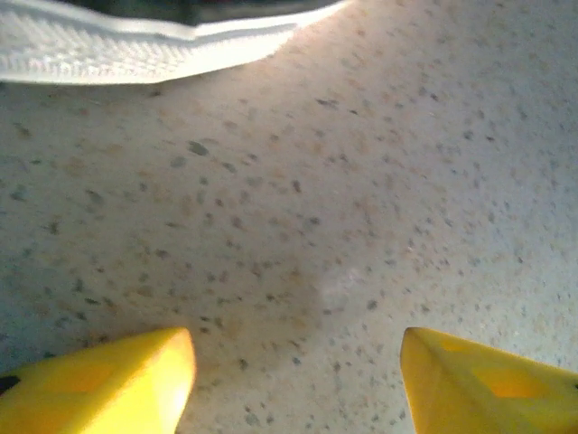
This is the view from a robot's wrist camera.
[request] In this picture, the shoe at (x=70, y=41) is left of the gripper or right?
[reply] left
